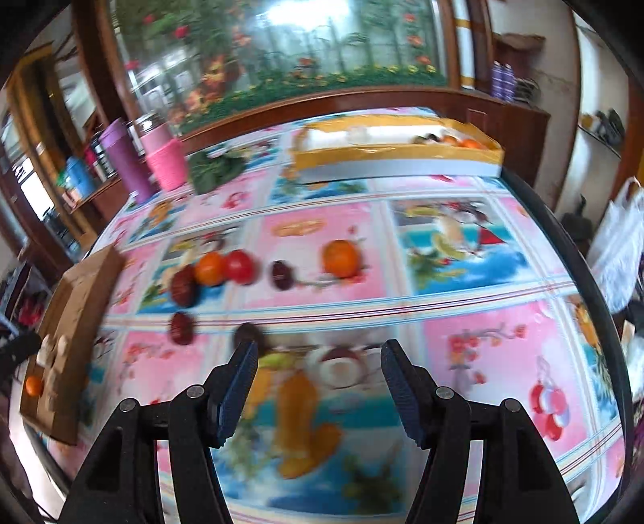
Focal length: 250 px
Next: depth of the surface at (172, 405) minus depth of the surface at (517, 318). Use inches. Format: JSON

{"value_in": -3.2}

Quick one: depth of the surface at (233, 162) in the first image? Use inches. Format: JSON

{"value_in": 16.2}

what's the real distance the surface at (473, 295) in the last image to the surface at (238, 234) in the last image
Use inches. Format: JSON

{"value_in": 9.6}

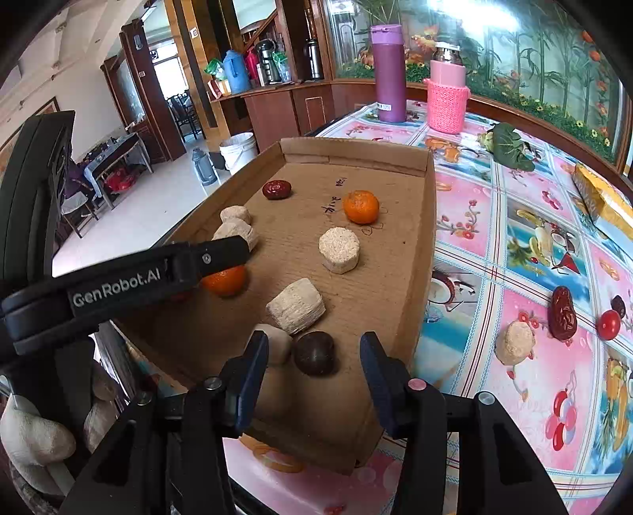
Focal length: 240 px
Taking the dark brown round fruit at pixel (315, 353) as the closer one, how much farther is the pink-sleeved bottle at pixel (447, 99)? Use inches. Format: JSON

{"value_in": 6.7}

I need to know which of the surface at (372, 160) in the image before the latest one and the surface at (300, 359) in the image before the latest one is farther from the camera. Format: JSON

{"value": "surface at (372, 160) in the image before the latest one"}

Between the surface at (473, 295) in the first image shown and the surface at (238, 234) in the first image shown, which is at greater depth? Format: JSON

{"value": "surface at (238, 234) in the first image shown"}

